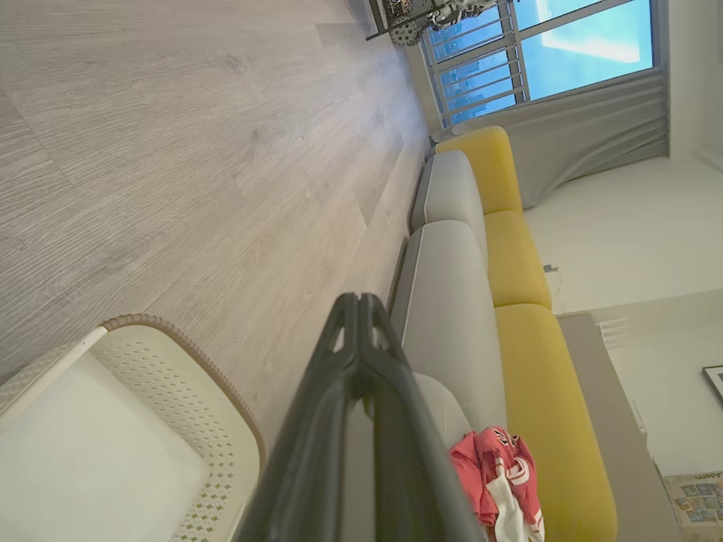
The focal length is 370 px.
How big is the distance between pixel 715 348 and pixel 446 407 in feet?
7.543

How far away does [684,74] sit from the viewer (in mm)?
2924

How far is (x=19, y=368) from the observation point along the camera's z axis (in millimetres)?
394

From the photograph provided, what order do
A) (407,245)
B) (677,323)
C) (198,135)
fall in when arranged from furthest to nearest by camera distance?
(677,323) → (407,245) → (198,135)

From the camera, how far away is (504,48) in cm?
338.2

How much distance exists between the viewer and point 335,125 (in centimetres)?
137.5

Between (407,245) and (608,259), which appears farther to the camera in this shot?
(608,259)

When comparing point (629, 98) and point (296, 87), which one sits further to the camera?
point (629, 98)

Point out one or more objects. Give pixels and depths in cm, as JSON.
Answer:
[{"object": "basket", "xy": [190, 376], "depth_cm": 44.9}, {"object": "clothing", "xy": [495, 471], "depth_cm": 60.5}]

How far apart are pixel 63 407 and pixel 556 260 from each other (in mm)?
2976

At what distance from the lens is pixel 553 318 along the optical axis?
1990mm

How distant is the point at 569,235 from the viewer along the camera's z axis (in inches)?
116.30

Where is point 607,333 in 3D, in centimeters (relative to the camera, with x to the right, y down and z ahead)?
(156.7, 40.2, 230.2)

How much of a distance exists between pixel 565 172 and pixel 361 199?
285.2 cm

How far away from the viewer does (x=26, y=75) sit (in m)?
0.446

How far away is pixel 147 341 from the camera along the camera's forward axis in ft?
1.345

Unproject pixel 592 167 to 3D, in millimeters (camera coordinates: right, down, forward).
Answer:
(2230, -1005, 3446)

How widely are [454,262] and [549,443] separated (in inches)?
30.57
